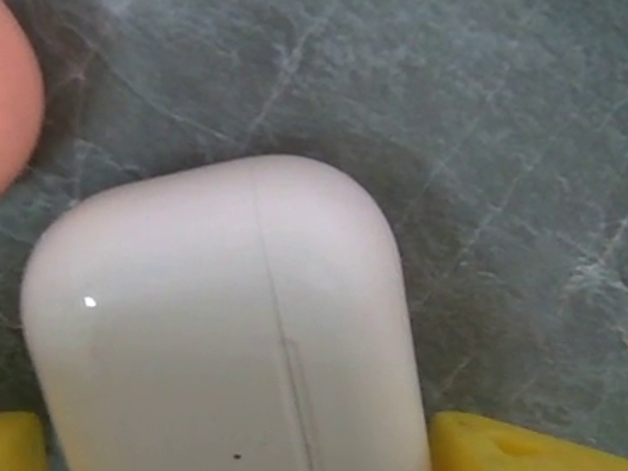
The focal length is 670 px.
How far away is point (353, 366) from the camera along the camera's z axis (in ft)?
0.245

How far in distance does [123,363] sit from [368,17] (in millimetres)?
50

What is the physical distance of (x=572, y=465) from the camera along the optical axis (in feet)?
0.260

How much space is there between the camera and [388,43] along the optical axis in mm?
83

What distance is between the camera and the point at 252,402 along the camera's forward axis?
7.3 centimetres

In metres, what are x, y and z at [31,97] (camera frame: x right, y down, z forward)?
(-0.031, -0.015, 0.069)

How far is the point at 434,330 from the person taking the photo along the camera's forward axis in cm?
9.7

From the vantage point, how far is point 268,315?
0.233 ft

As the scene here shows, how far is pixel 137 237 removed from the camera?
69 mm

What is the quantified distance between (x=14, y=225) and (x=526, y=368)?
7.4cm

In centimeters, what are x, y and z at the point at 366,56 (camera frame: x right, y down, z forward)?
(0.6, -2.2, 8.3)

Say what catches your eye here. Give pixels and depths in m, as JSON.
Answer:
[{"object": "white charging case", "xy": [227, 368], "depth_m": 0.072}]

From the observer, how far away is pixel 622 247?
96mm

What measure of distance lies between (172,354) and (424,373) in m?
0.042

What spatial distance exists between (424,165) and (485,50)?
0.016m

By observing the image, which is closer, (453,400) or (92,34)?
(92,34)
